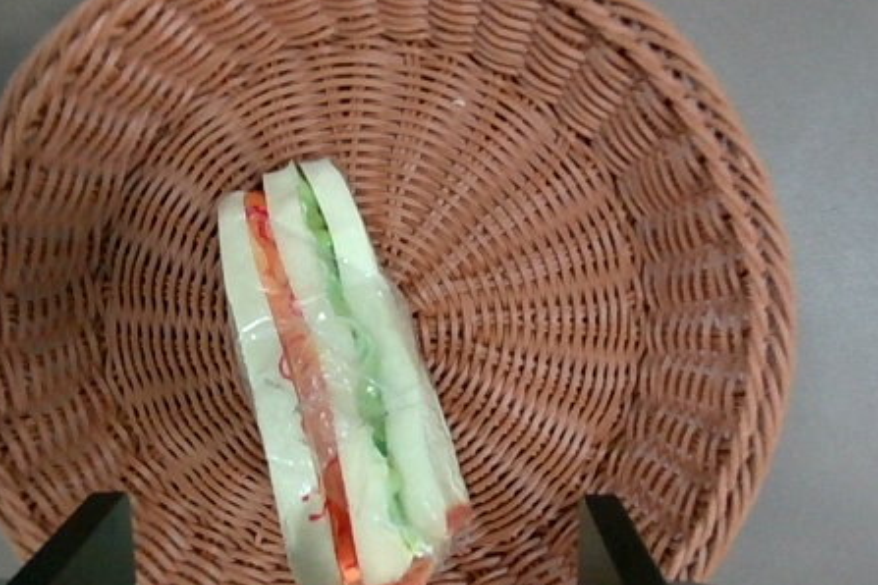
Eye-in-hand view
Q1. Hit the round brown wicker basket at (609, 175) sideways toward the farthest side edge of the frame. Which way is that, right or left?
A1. Left

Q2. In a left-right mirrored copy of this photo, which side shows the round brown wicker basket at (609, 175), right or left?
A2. Left

